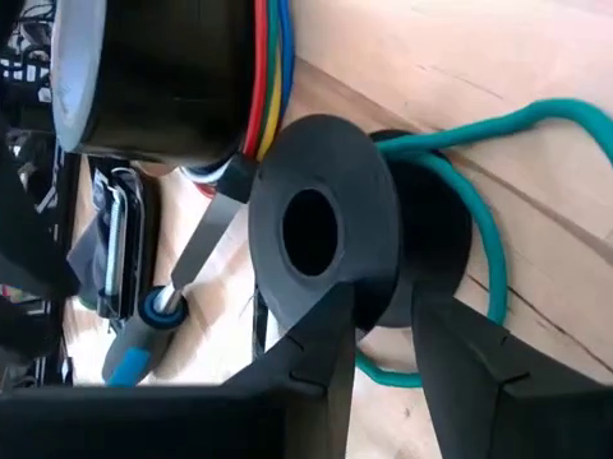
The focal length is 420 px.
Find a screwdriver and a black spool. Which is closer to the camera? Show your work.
Screwdriver: at (136, 355), depth ≈ 28.0 cm
Black spool: at (337, 199), depth ≈ 11.1 cm
Compare the depths: 11.1 < 28.0
Closer: black spool
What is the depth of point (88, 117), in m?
0.16
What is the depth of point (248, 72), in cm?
18.9
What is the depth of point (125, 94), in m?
0.16
